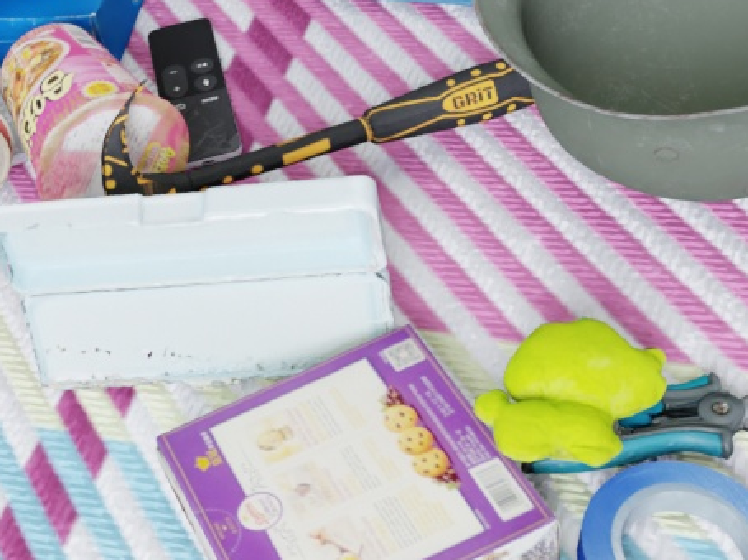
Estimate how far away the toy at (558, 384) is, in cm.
71.6
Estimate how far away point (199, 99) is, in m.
0.986
